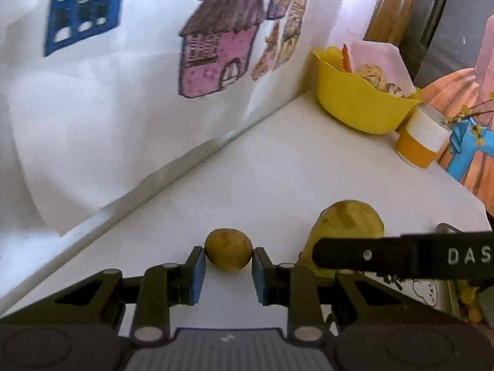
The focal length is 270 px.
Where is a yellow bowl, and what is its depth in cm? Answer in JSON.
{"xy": [369, 110], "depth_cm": 37.1}
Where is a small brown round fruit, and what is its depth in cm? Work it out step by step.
Location: (229, 249)
Opposite edges: (228, 228), (228, 271)
Size in the image = 271 - 228 = 43 px
Real size: about 2.5 cm
Distance from the camera = focal length * real size / size in the image = 270 * 2.5 / 43 = 15.7 cm
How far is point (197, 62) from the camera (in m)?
0.154
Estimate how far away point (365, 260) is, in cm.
12.4
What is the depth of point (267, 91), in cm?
29.9
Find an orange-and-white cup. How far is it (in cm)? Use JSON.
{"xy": [424, 135], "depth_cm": 36.8}
